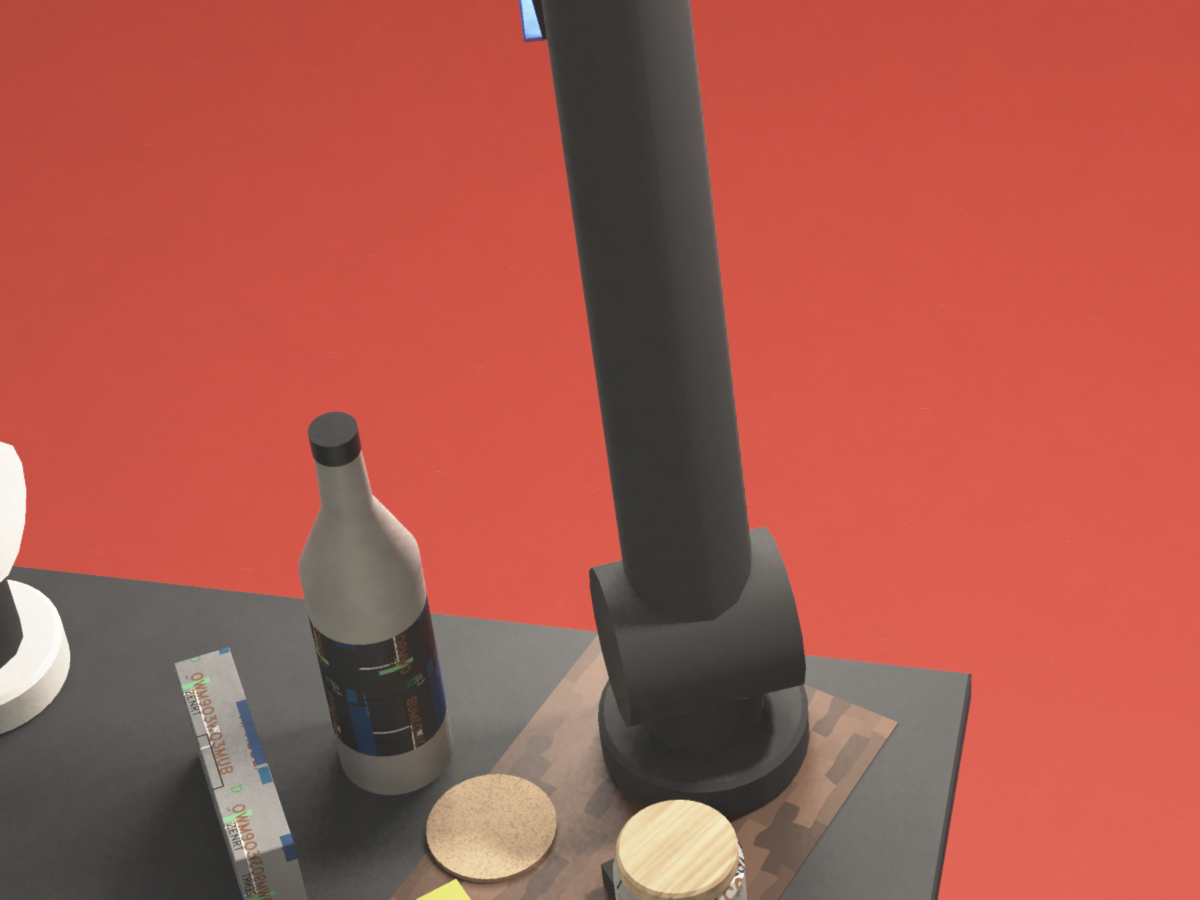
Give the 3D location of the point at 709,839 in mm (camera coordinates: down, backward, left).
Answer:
(225, -1679, -63)

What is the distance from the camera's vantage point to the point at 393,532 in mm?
1783

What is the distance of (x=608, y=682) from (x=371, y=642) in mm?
191

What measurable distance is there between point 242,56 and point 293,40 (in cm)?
6.8

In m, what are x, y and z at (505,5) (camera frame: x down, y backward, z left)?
(-0.559, -3.650, 0.119)

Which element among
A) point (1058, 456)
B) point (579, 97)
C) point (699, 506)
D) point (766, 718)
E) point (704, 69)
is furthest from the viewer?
point (704, 69)

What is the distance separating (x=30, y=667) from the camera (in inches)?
77.52

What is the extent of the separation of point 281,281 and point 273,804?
1578 mm

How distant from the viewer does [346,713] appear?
6.110ft

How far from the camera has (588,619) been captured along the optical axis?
2.905 m

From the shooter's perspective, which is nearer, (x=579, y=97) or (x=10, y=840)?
(x=579, y=97)

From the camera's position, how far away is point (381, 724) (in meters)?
1.860

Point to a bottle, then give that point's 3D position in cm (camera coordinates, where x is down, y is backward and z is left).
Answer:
(371, 625), at (10.9, -179.4, 14.1)

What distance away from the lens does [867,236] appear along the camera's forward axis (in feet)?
10.775

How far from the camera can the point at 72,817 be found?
1919mm

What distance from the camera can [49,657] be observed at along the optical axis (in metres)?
1.976

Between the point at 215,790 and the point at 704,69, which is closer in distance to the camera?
the point at 215,790

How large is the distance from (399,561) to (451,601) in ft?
3.789
